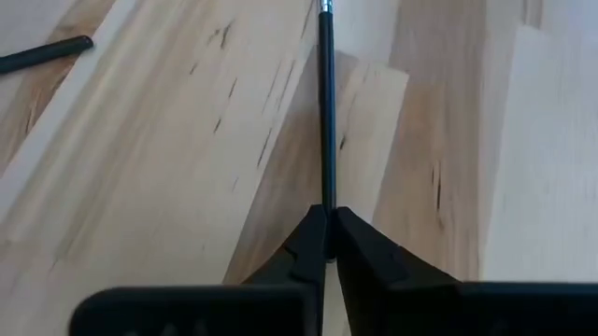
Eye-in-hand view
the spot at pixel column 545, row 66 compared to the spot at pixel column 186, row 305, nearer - the spot at pixel column 186, row 305
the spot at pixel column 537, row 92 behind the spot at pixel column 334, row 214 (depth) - 26 mm
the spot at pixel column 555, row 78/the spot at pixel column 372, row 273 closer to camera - the spot at pixel column 372, row 273
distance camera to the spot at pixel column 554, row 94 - 128 mm
